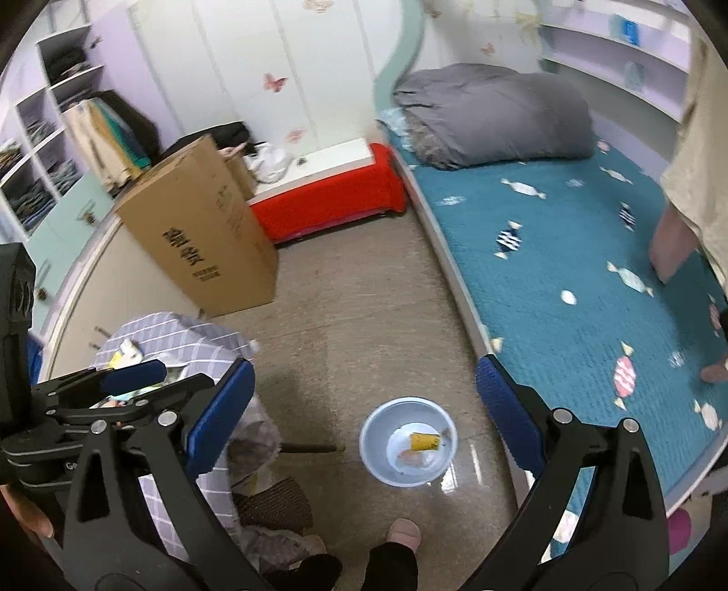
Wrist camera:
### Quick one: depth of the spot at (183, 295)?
1256 millimeters

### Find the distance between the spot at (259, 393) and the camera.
1066 millimeters

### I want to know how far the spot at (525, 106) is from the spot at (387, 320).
1059 millimeters

